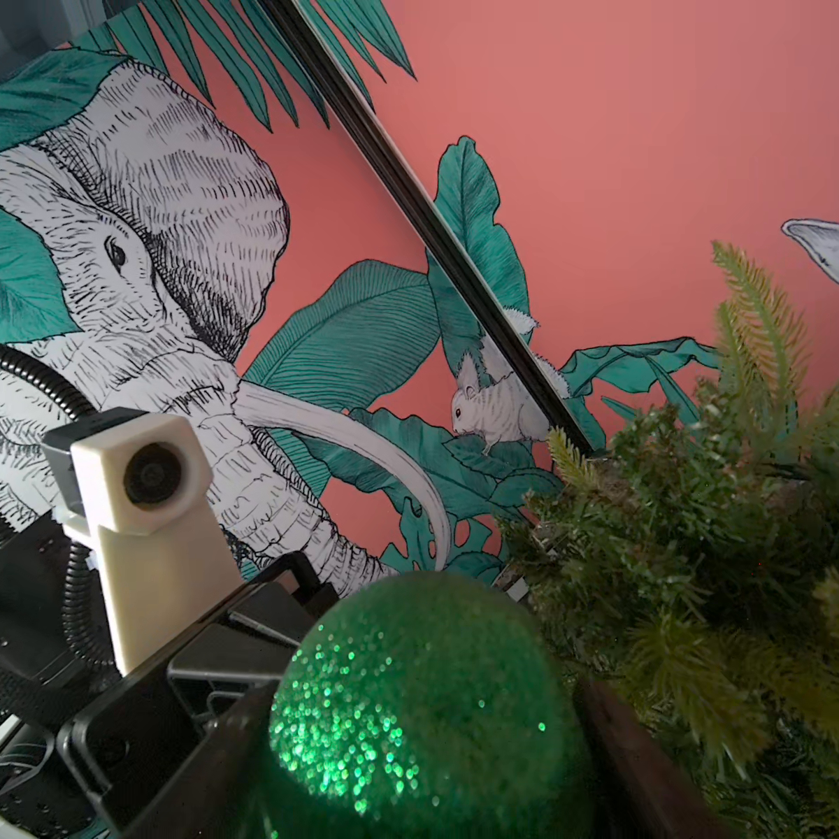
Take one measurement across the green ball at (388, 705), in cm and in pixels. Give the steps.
True size ~ 4.6 cm
Edge pixels: (273, 705), (571, 705)
Size in the image = 571 - 273 = 298 px
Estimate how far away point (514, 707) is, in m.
0.068
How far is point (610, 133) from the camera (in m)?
0.492
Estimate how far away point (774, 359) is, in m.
0.218
